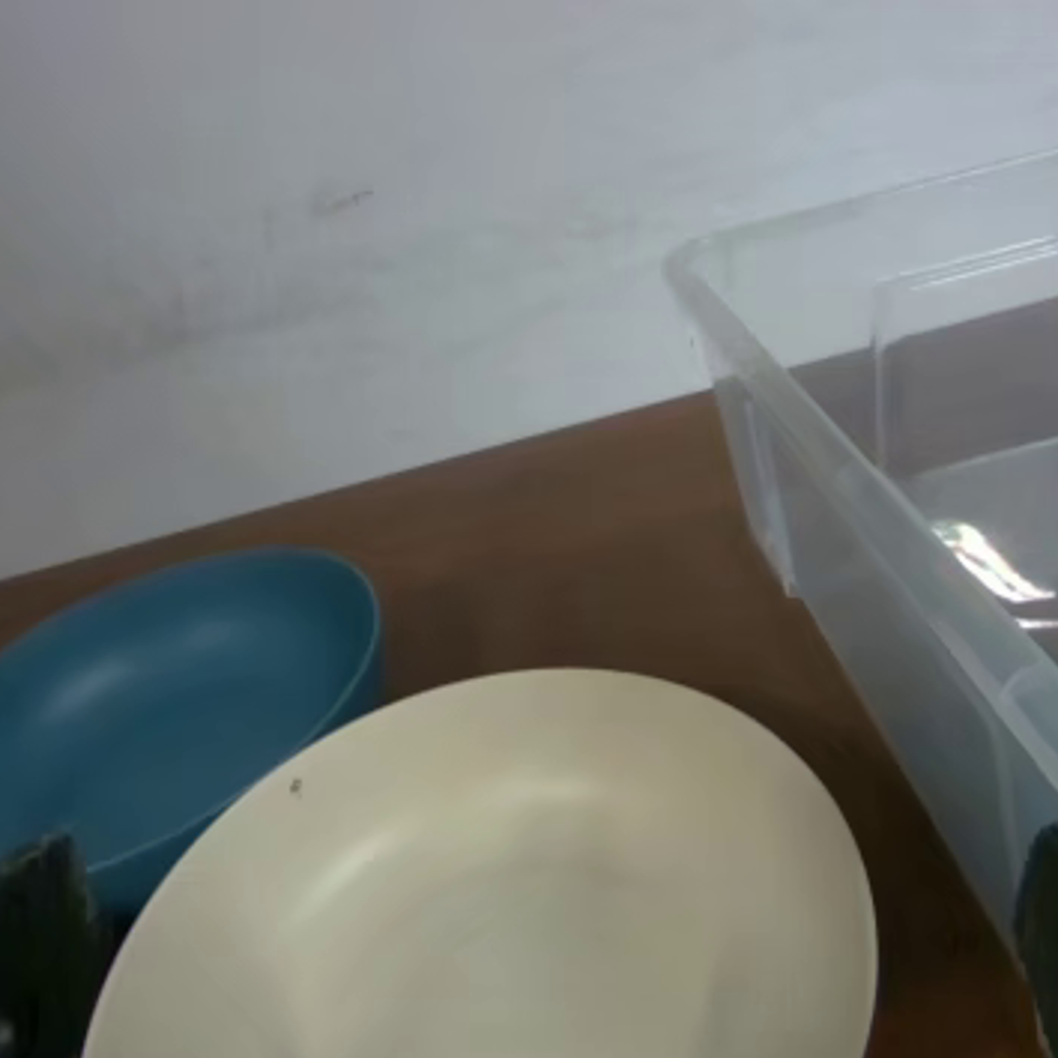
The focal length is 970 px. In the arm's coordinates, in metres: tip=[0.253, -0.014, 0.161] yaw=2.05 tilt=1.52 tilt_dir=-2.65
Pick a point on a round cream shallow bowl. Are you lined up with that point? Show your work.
Round cream shallow bowl: at (536, 883)
Going straight down, the gripper lands: below the image
Offset right in the image ≈ -0.048 m
Offset up in the image ≈ 0.152 m
Image right, in the arm's axes = (cos(yaw), sin(yaw)) = (cos(2.05), sin(2.05)) = (-0.461, 0.887)
Image up, in the arm's axes = (-sin(yaw), cos(yaw)) = (-0.887, -0.461)
Move = offset right × image right + offset up × image up = -0.048 × (-0.461, 0.887) + 0.152 × (-0.887, -0.461) = (-0.113, -0.113) m
New position = tip + move = (0.253, -0.014) + (-0.113, -0.113) = (0.140, -0.127) m
Distance to move = √((-0.113)² + (-0.113)²) = 0.160 m
Lined up (within 0.02 m)? 0.160 ≥ 0.02, so no
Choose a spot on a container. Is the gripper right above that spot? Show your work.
Container: at (954, 324)
Going straight down, the gripper lands: below the image
Offset right in the image ≈ 0.160 m
Offset up in the image ≈ 0.371 m
Image right, in the arm's axes = (cos(yaw), sin(yaw)) = (cos(2.05), sin(2.05)) = (-0.461, 0.887)
Image up, in the arm's axes = (-sin(yaw), cos(yaw)) = (-0.887, -0.461)
Move = offset right × image right + offset up × image up = 0.160 × (-0.461, 0.887) + 0.371 × (-0.887, -0.461) = (-0.403, -0.029) m
New position = tip + move = (0.253, -0.014) + (-0.403, -0.029) = (-0.150, -0.043) m
Distance to move = √((-0.403)² + (-0.029)²) = 0.404 m
Lined up (within 0.02 m)? 0.404 ≥ 0.02, so no
